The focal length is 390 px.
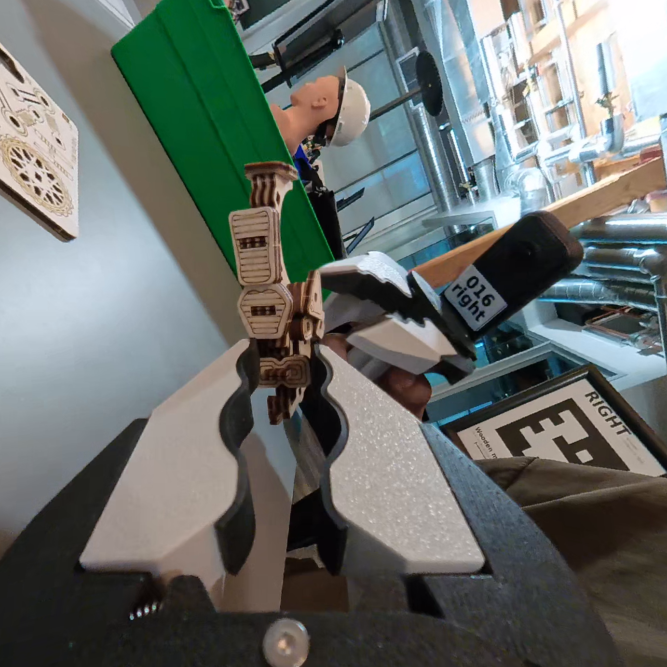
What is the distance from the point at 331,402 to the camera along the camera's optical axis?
0.331 ft

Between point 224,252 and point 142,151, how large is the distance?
120 mm

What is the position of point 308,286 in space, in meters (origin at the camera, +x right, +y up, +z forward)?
(-0.010, 0.016, 0.143)

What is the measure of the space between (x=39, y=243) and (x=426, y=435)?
0.160m

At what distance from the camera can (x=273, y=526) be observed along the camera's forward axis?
23.6 cm

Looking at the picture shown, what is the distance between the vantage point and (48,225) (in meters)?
0.157

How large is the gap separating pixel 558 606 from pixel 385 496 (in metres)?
0.030

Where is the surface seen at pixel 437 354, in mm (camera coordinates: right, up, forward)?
(52, -12, 209)

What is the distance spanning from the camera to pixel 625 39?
7.885ft

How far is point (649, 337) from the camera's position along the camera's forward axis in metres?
3.237

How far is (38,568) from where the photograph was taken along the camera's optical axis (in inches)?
2.09

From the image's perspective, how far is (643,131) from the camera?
2680 millimetres

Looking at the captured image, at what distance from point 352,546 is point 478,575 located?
2.1 cm

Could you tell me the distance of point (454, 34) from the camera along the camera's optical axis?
4.707 metres

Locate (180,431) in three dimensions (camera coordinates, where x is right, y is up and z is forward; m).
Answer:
(-0.036, -0.023, 0.085)

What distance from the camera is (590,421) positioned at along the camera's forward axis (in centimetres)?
75.4
